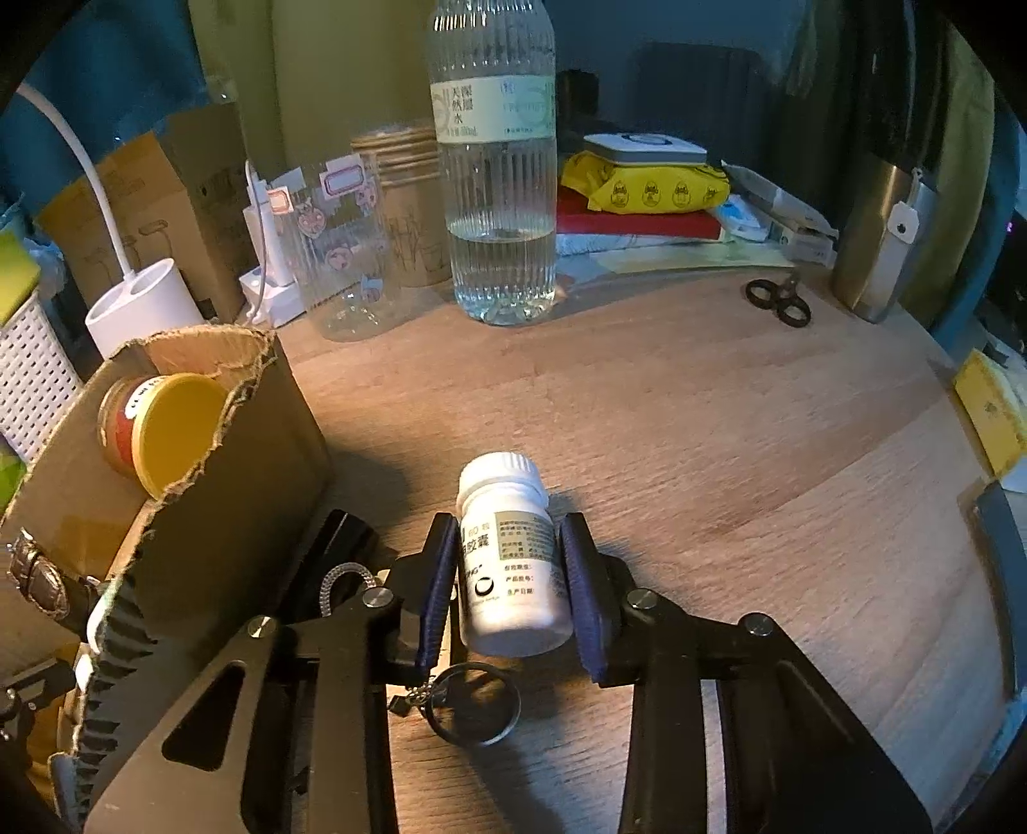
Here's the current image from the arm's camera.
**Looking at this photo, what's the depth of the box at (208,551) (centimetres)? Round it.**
8 cm

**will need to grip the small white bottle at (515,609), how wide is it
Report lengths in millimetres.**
25 mm

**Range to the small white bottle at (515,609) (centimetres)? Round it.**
9 cm

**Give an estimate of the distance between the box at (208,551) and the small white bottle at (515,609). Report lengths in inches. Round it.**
3 in

